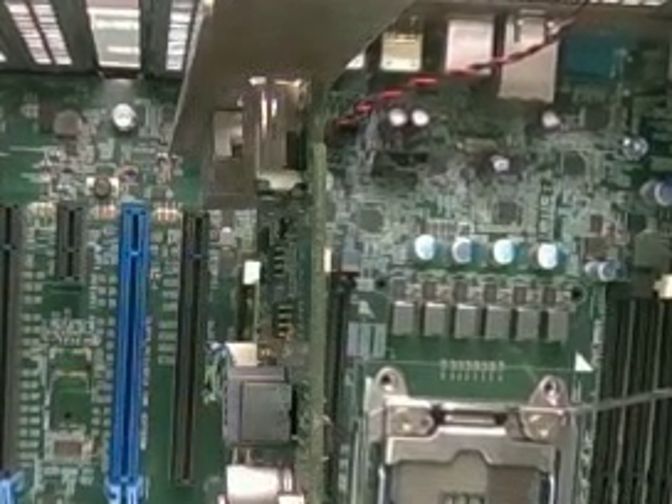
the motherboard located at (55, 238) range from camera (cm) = 31.1
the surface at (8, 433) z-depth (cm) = 30.6
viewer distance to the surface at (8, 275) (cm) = 30.9
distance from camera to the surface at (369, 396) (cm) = 33.0
